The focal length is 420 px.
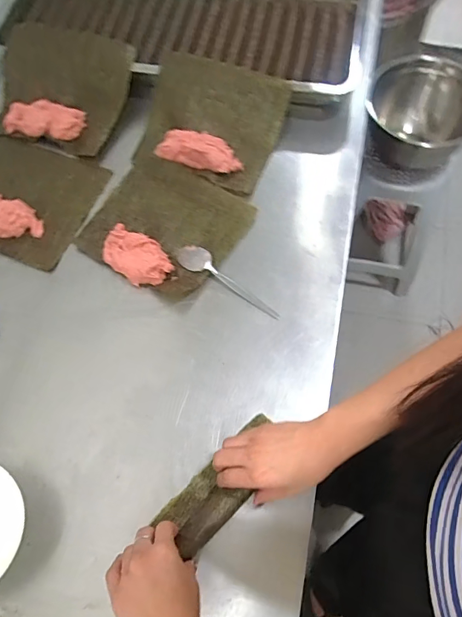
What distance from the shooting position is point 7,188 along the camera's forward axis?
66.7cm

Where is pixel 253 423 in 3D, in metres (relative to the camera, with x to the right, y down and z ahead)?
(0.027, 0.143, 0.488)

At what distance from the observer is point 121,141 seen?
69.6 cm

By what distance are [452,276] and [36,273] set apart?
1.40m

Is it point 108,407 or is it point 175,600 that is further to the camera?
point 108,407

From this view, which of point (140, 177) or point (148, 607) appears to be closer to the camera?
point (148, 607)

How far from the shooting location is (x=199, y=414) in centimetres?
49.8

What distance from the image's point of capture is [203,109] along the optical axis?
69.5cm

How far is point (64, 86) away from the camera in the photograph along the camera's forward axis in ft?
2.38

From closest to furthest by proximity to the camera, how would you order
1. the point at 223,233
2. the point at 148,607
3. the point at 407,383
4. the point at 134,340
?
the point at 148,607 → the point at 407,383 → the point at 134,340 → the point at 223,233

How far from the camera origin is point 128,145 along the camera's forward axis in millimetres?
691

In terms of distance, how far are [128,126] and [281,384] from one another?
1.544 ft

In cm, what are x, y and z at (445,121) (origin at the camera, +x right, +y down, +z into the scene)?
(54.3, -45.2, 112.4)

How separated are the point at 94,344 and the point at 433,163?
921 mm

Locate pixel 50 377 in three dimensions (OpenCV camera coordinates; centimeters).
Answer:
(-22.5, 9.3, 52.6)

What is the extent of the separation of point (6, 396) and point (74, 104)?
47.7 centimetres

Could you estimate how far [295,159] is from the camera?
26.27 inches

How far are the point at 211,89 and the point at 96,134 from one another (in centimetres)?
18.9

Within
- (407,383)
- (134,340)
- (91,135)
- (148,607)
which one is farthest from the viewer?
(91,135)

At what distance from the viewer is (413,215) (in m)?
1.55

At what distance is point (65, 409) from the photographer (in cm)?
50.9

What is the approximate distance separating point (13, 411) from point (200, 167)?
0.42 metres

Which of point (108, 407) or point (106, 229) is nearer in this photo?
point (108, 407)
